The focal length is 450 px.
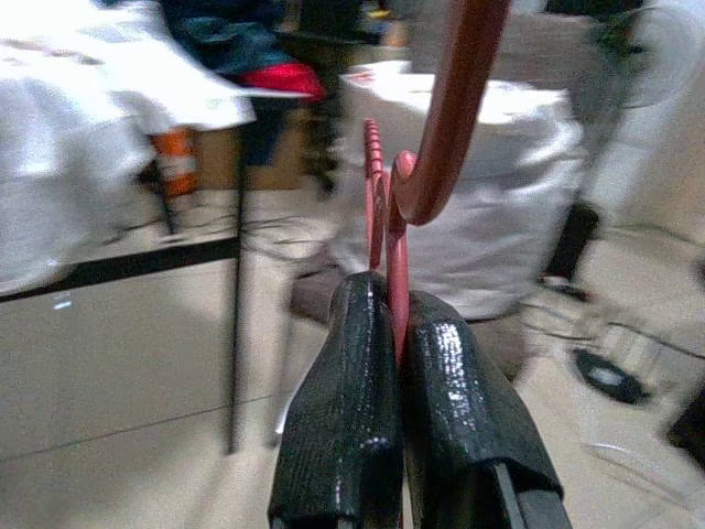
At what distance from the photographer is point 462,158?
2.43 inches

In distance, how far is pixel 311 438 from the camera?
60 mm

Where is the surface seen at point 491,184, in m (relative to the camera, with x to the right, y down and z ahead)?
(0.195, -0.117, 0.643)

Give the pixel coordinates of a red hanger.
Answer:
(442,143)

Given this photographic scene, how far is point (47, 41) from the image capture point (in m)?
0.459

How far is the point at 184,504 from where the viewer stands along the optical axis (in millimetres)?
846

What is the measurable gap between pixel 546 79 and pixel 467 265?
20.70 inches

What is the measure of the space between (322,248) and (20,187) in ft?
1.718

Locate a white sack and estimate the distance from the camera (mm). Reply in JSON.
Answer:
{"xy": [497, 187], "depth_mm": 645}

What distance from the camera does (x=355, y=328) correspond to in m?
0.074

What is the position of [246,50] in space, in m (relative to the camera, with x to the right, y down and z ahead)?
(-0.140, -0.274, 0.562)

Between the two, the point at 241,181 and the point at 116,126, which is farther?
the point at 241,181

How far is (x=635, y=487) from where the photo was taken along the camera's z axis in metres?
1.068

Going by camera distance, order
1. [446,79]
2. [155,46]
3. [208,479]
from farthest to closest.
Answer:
1. [208,479]
2. [155,46]
3. [446,79]

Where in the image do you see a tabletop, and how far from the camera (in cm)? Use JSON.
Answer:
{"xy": [67, 120], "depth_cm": 41.9}

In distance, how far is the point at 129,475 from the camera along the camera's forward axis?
868mm

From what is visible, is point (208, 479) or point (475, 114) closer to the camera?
point (475, 114)

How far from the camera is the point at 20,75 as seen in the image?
0.411 meters

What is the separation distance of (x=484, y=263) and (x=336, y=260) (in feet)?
0.900

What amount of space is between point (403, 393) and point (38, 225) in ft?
1.558
